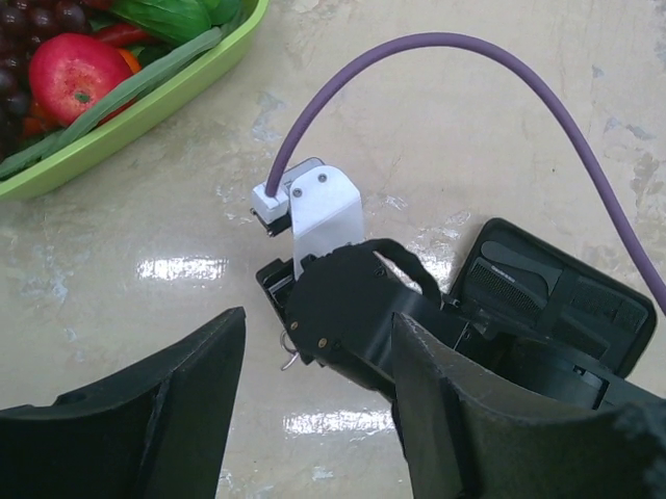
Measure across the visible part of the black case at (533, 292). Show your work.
True span: about 22.1 cm
Endpoints: (468, 257), (641, 352)
Apparent span = sqrt((641 - 468)^2 + (352 - 257)^2) = 197 px
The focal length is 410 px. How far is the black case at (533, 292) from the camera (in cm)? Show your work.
Depth = focal length * true span / apparent span = 410 * 22.1 / 197 = 46.0 cm
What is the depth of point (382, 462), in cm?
40.5
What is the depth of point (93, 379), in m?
0.375
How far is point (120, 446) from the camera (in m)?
0.063
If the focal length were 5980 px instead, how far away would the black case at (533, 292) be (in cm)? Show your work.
Depth = focal length * true span / apparent span = 5980 * 22.1 / 197 = 670.9 cm
